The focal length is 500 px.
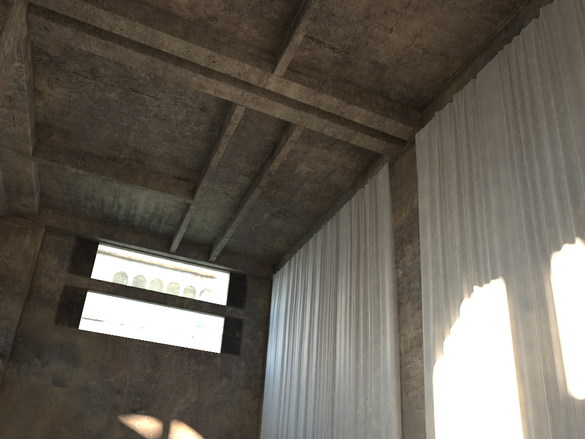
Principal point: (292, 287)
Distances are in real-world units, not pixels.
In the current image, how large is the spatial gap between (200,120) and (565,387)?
9.74 metres

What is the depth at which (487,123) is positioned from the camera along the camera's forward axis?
8.97 metres

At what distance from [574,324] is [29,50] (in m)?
11.3

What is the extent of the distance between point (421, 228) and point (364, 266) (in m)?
2.21

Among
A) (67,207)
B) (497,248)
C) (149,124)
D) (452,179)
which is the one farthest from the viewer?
(67,207)

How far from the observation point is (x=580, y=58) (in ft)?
24.0

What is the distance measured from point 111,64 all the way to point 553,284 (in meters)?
9.66

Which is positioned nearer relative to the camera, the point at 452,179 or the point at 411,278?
the point at 452,179

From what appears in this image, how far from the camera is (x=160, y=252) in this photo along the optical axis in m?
17.7

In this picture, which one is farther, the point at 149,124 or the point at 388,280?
the point at 149,124

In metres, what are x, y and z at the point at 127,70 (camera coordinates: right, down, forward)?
(-3.58, -4.71, 10.88)

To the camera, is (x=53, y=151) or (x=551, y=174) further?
(x=53, y=151)

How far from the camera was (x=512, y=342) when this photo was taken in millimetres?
7350

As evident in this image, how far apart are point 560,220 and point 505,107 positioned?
2703 millimetres

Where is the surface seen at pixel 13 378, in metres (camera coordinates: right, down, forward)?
(-8.20, 2.69, 14.79)

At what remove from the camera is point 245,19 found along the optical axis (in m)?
9.55

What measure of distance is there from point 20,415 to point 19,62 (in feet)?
31.7

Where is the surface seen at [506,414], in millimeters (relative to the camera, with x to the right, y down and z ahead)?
(3057, 1818, 7175)

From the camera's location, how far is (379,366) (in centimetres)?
1065

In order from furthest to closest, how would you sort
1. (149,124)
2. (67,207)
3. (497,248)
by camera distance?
(67,207) → (149,124) → (497,248)

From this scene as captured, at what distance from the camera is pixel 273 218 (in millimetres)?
16229

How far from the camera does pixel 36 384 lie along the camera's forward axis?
15.0 m

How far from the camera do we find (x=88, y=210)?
54.1 feet
